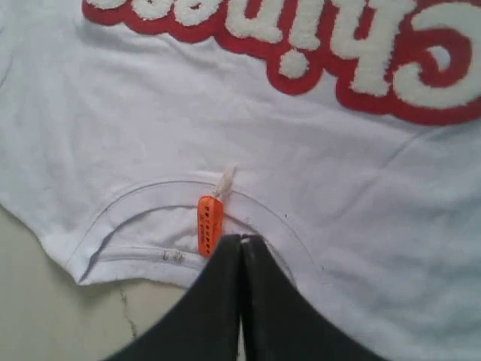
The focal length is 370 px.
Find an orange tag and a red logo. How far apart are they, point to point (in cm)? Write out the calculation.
Orange tag: pixel (209, 208), depth ~ 24.9 cm
Red logo: pixel (403, 58), depth ~ 23.7 cm
Gap in the image plane ~ 15.8 cm
Depth gap = 24.9 - 23.7 = 1.2 cm
Distance = sqrt(gap in the image plane**2 + depth gap**2) = sqrt(15.8**2 + 1.2**2) = 15.8 cm
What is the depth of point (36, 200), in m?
0.314
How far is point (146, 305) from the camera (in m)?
0.287
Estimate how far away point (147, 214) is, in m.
0.287
